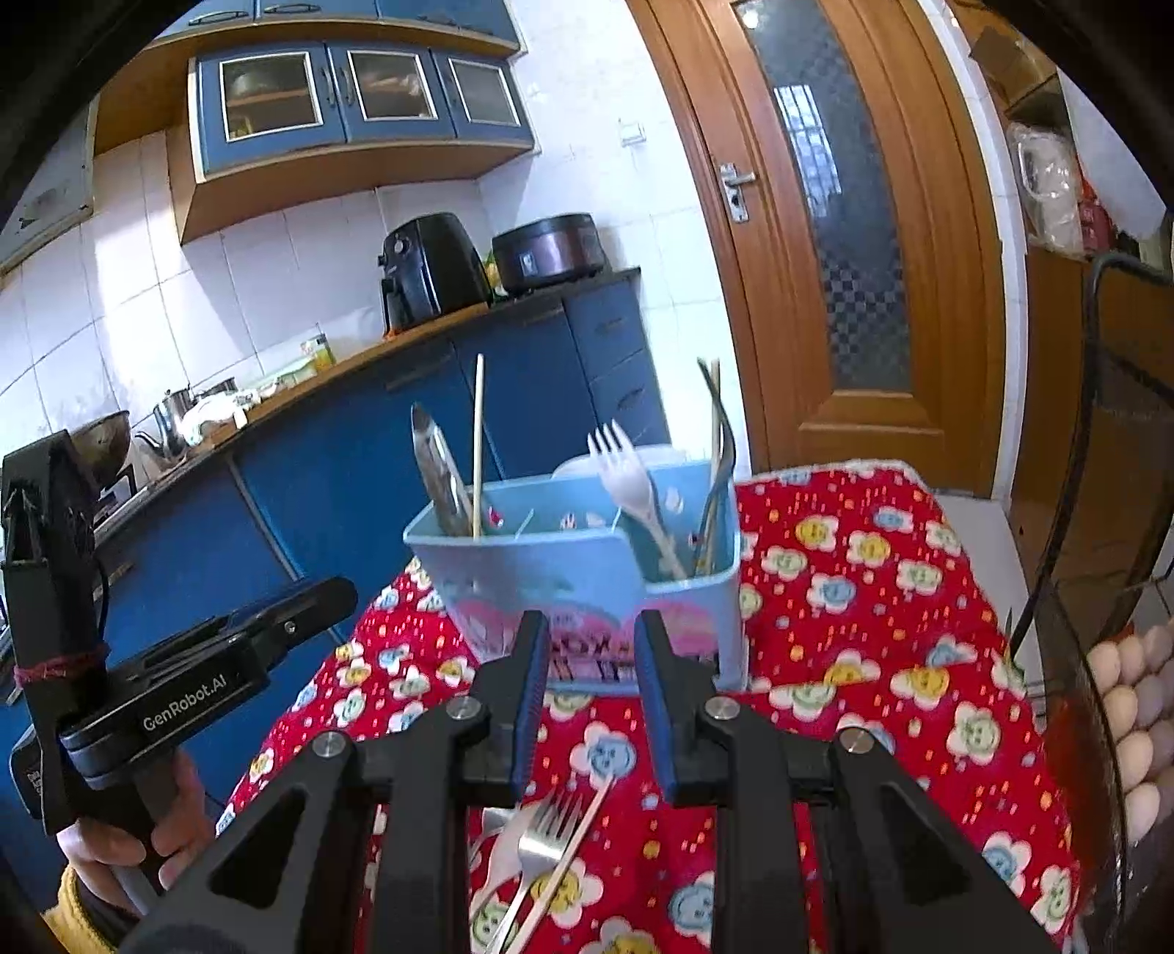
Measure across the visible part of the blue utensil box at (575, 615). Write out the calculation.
Real size: about 13.8 cm
Opposite edges: (571, 476), (578, 691)
Size in the image = sqrt((578 - 571)^2 + (691 - 476)^2) = 215 px
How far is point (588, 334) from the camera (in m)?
1.145
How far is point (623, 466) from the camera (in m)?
0.253
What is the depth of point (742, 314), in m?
1.204
